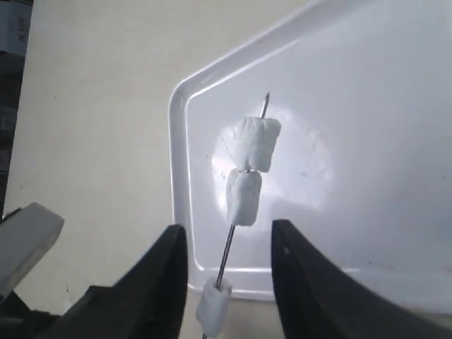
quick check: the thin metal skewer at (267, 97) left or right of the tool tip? Going by the photo, right.
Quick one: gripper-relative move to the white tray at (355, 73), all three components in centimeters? Should be 8.5 centimeters to the right, 4.4 centimeters up and 12.9 centimeters forward.
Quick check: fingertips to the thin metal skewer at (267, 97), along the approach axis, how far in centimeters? Roughly 17.2 centimeters ahead of the tips.
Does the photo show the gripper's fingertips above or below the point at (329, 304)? The gripper's fingertips appear above the point at (329, 304) in the photo.
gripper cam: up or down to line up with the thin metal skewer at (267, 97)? Shift up, then it points at the thin metal skewer at (267, 97).
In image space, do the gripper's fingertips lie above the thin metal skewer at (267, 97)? No.
